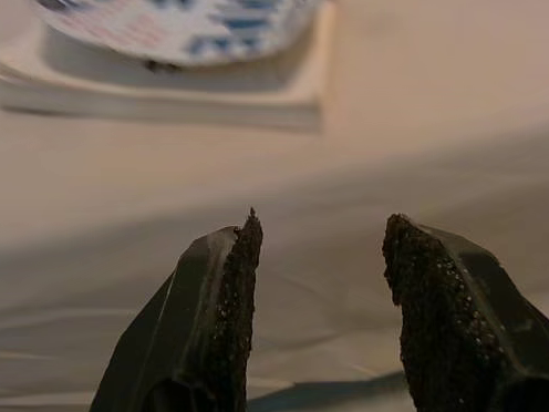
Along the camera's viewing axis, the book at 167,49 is 25 cm out.
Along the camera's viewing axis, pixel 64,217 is 22 cm out.
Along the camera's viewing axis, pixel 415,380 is 9 cm out.
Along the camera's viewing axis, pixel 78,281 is 23 cm out.
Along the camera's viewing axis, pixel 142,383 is 6 cm out.
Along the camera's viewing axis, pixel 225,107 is 25 cm out.
